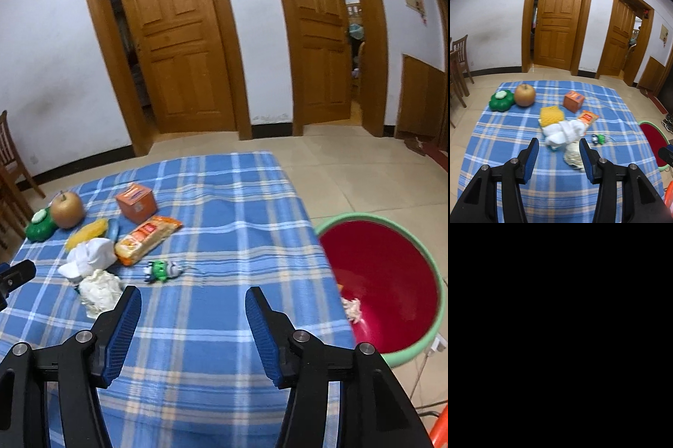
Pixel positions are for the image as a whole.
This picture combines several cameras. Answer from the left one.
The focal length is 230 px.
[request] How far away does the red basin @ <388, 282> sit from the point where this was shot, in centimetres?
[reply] The depth is 35.7 cm.
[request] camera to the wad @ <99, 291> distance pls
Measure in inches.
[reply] Close to 8.4 in.
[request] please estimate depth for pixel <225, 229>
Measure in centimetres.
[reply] It's about 32.4 cm away.
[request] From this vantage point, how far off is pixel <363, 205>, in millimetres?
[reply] It's 1131 mm away.
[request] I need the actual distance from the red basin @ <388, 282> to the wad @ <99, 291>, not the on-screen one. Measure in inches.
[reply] I get 18.8 in.
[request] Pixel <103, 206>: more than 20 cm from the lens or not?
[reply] yes
